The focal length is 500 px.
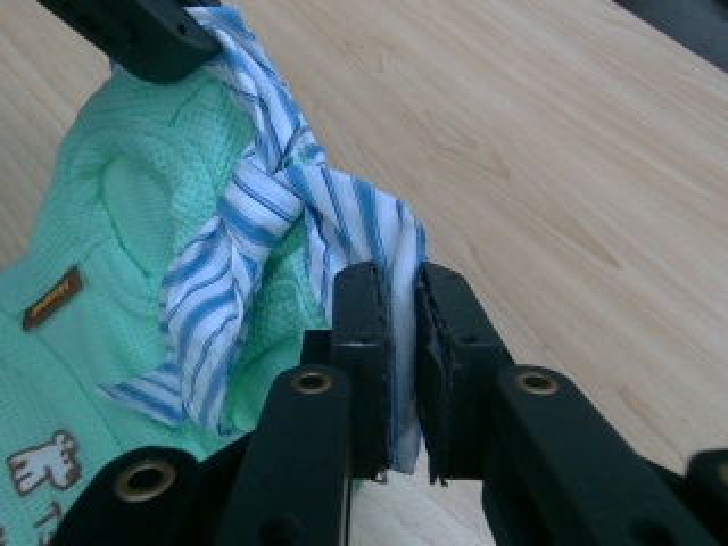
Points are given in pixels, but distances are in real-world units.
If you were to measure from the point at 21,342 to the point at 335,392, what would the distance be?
18.0 centimetres

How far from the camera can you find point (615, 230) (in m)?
0.25

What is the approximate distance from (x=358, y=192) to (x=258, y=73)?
0.182 ft

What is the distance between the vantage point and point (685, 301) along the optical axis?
0.781 feet

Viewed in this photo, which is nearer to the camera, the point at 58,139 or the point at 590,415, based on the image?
the point at 590,415

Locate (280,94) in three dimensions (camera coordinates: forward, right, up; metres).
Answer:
(0.129, -0.022, 0.047)

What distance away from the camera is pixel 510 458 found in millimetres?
65

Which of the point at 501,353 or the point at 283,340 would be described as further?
the point at 283,340

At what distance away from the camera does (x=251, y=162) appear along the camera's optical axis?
0.11 m

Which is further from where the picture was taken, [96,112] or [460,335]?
[96,112]

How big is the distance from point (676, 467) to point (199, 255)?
204 millimetres

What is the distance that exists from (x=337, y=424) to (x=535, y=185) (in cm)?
23.1

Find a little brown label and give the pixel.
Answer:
(55, 299)

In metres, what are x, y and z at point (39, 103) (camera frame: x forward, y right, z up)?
(0.254, -0.171, 0.089)

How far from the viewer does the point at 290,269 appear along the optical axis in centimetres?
10.8

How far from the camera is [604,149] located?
279mm

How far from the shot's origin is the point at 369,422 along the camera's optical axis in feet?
0.25

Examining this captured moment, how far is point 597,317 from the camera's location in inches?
9.03
